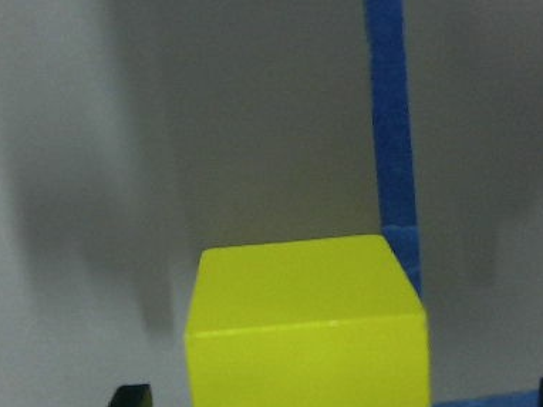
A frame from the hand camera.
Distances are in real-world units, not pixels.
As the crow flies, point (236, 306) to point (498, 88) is 9cm.
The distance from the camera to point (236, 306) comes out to 15cm.
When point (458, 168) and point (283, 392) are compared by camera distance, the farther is point (458, 168).
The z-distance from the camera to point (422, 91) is 17cm.
